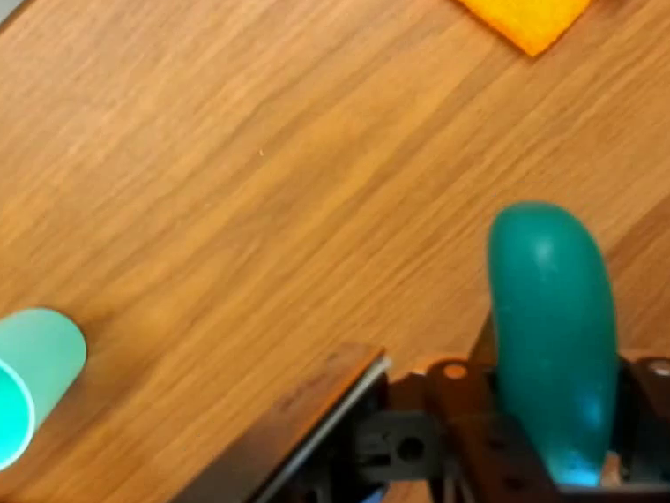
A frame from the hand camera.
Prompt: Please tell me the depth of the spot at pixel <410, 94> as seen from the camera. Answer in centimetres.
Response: 28.1 cm

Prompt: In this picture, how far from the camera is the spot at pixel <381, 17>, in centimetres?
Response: 27.5 cm

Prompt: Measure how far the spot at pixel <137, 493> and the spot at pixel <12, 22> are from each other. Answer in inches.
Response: 8.4 in

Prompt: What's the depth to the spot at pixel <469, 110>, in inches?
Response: 11.1 in

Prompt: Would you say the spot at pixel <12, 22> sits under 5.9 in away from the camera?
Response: No

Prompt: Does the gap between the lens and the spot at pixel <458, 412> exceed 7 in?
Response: No

